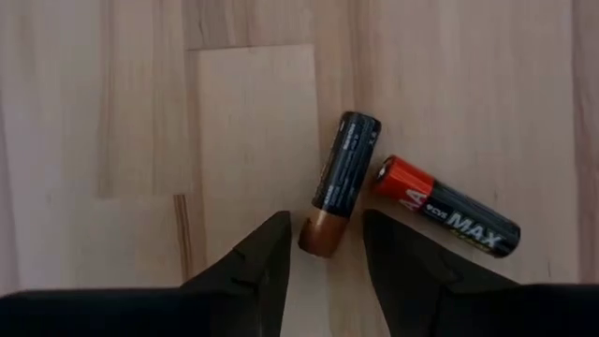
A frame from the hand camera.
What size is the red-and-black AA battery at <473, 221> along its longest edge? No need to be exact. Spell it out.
five centimetres
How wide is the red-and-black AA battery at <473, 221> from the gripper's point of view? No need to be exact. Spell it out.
one centimetre
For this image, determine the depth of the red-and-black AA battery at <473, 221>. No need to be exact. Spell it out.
ten centimetres
